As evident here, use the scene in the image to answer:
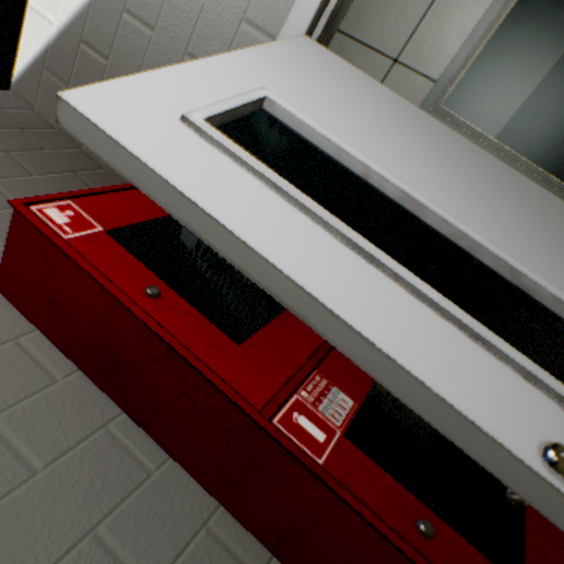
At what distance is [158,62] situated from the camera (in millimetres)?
1928

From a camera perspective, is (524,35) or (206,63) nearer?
(206,63)

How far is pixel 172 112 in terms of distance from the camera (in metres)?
1.02

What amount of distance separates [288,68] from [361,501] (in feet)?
3.72

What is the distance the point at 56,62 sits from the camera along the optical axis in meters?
2.12

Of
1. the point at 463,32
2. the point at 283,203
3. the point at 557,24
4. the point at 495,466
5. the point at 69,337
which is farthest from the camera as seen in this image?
the point at 557,24

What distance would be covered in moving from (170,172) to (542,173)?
4.30 meters

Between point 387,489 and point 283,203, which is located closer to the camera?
point 283,203

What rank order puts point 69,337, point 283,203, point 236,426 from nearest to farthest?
point 283,203, point 236,426, point 69,337

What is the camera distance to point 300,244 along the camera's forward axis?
2.91ft

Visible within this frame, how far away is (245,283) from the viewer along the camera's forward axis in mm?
1427

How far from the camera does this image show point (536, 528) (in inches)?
48.2

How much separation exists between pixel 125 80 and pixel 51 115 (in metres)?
1.43

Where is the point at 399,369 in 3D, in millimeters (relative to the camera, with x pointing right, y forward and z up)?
(180, 784, -141)

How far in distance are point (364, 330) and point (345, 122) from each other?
0.70m

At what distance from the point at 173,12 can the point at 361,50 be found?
328 cm

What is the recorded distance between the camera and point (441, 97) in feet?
15.0

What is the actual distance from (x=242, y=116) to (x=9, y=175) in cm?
108

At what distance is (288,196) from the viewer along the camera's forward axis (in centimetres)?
96

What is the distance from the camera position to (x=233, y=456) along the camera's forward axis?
1060mm

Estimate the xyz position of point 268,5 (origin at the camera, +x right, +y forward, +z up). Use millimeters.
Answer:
(-61, 1714, 929)

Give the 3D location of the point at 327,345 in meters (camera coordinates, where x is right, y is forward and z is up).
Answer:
(0.12, 1.39, -0.18)

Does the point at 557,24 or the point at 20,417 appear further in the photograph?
the point at 557,24
